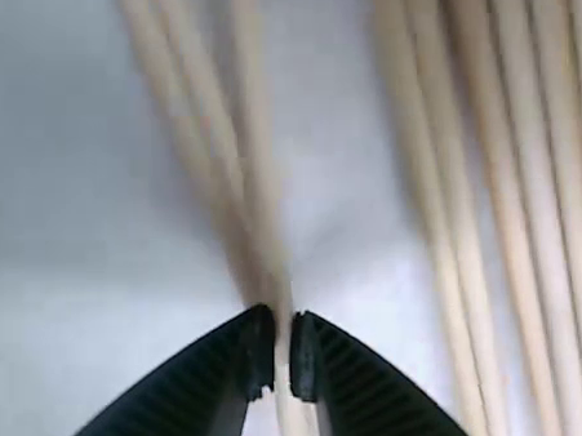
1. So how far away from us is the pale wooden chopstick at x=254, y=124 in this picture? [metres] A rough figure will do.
roughly 0.13 m
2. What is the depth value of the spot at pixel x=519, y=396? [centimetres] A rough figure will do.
roughly 16 cm
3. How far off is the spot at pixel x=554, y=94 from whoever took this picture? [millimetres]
roughly 128 mm
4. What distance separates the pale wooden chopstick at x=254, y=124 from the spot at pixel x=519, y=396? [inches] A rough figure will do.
roughly 4 in
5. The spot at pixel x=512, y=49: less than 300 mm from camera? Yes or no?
yes
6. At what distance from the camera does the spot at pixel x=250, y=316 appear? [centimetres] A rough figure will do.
roughly 13 cm
